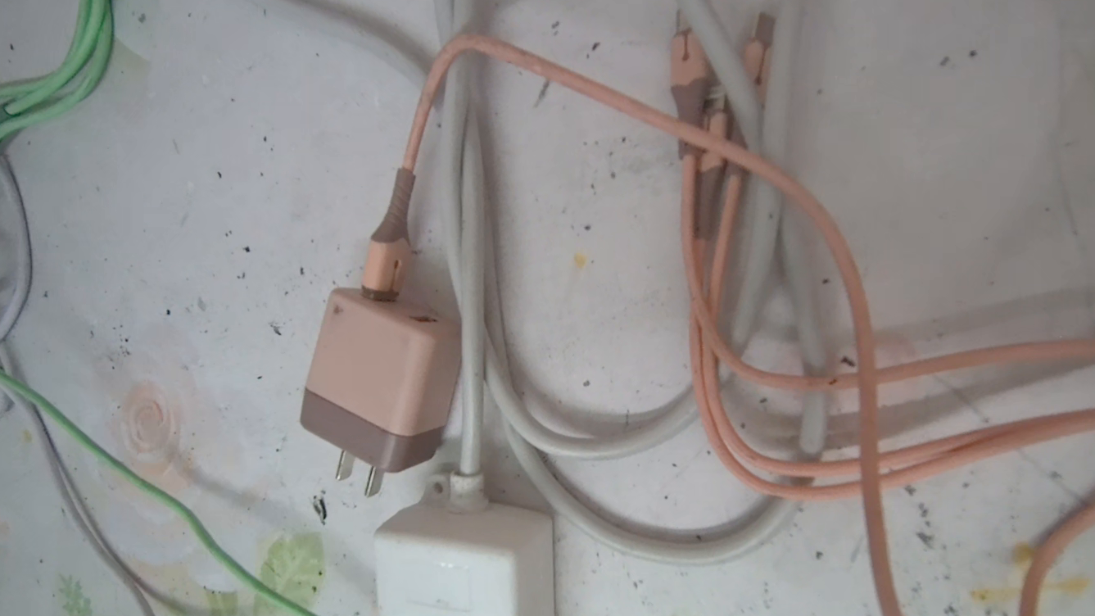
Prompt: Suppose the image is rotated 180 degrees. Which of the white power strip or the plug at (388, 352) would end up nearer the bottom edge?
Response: the plug

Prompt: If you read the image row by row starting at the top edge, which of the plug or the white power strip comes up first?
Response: the plug

